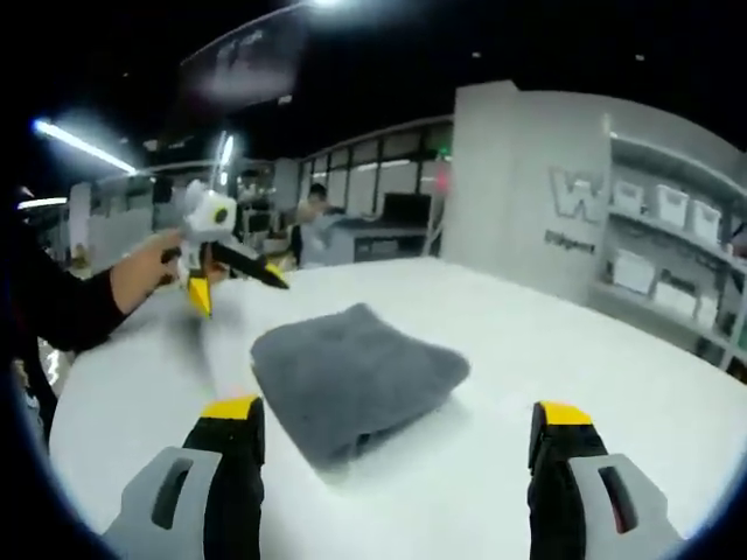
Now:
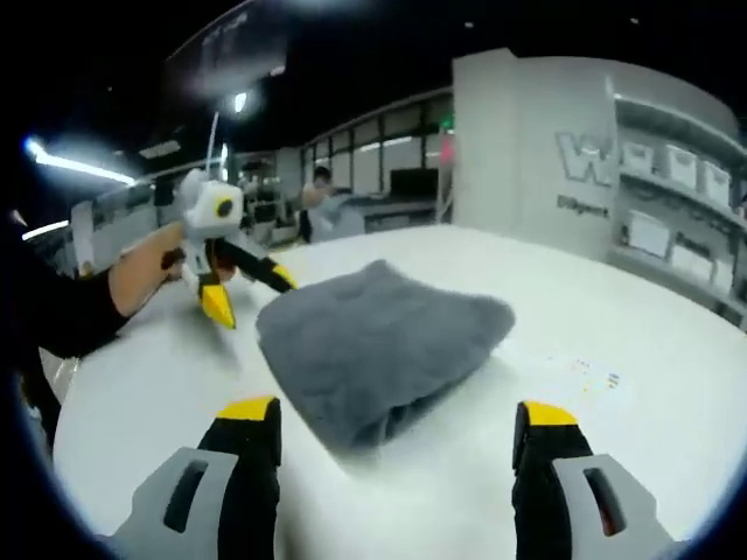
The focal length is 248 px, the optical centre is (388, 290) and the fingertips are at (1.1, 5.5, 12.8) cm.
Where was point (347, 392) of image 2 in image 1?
[325, 420]
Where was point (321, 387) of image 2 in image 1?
[304, 412]
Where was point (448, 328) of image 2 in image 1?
[411, 374]
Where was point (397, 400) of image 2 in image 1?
[364, 429]
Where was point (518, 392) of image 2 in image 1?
[471, 430]
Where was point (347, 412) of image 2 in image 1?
[323, 434]
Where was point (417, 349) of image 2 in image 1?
[384, 385]
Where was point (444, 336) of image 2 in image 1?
[406, 381]
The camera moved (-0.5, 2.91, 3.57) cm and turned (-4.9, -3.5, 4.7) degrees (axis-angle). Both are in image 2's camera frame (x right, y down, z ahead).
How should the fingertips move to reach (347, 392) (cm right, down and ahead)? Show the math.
Match in image 1: (325, 420)
Lens distortion: too large to triangulate
Depth ≈ 14.8 cm
Right of the camera ≈ -2.6 cm
Down from the camera ≈ 6.6 cm
Offset = (right, down, depth) - fingertips = (-2.6, 6.6, 14.8) - (1.1, 5.5, 12.8) = (-3.7, 1.1, 2.0) cm
Would closing now pinch that exact spot? no
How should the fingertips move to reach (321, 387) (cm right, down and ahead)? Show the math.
Match in image 1: (304, 412)
Lens distortion: too large to triangulate
Depth ≈ 15.3 cm
Right of the camera ≈ -4.5 cm
Down from the camera ≈ 6.6 cm
Offset = (right, down, depth) - fingertips = (-4.5, 6.6, 15.3) - (1.1, 5.5, 12.8) = (-5.6, 1.1, 2.5) cm
Would closing now pinch that exact spot? no
